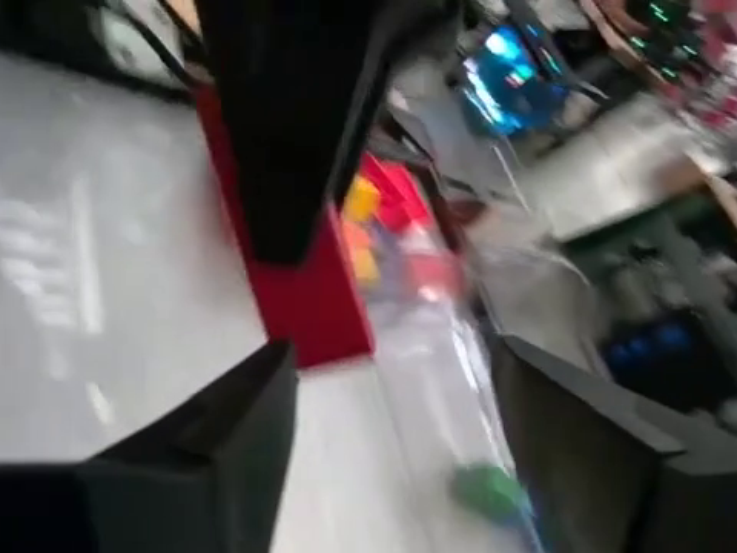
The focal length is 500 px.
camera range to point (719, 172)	2.94 metres
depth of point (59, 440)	0.22 metres
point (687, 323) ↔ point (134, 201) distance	2.98 metres
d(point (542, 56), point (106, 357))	3.31 metres
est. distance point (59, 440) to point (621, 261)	3.43 metres
